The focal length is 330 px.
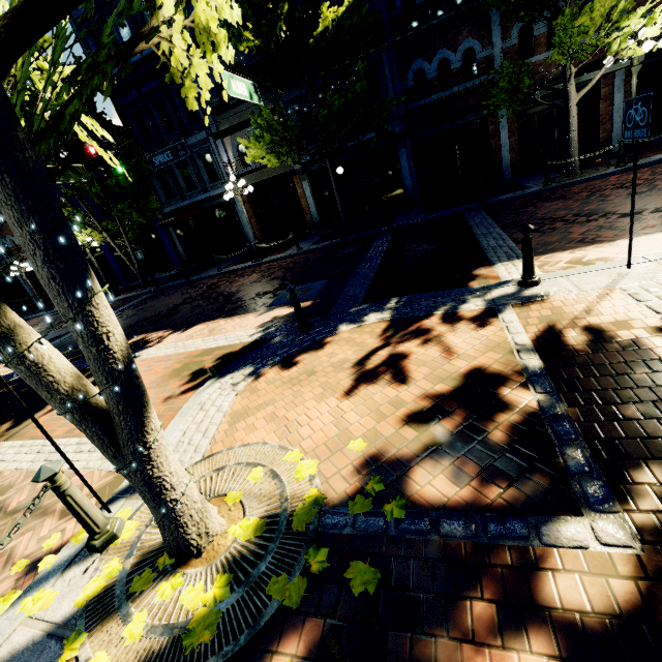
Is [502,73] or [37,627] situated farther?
[502,73]

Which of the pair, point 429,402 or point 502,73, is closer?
point 429,402

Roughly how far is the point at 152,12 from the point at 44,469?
3346mm

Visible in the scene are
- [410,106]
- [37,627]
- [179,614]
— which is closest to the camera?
[179,614]

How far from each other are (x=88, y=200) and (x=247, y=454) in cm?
2487

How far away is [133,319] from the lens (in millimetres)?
12258

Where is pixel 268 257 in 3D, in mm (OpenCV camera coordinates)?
(-2932, -3465, 15508)

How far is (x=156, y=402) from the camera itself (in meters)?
5.29

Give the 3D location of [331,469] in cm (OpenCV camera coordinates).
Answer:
(0, 118, 284)

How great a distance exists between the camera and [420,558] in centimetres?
202

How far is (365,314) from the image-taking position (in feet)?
19.5

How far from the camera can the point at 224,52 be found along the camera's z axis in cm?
300

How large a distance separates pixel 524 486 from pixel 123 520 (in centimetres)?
328

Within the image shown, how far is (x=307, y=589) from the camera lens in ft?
6.72

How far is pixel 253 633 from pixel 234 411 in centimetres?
267

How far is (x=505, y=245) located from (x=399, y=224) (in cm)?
605

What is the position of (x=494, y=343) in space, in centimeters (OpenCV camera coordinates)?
(189, 15, 381)

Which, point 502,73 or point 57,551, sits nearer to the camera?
point 57,551

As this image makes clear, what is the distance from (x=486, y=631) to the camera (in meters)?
1.63

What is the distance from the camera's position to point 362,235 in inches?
517

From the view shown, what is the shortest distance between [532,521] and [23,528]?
4.85m

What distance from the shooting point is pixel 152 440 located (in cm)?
214

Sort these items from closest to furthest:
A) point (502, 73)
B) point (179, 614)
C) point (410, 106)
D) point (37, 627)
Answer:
point (179, 614) < point (37, 627) < point (502, 73) < point (410, 106)
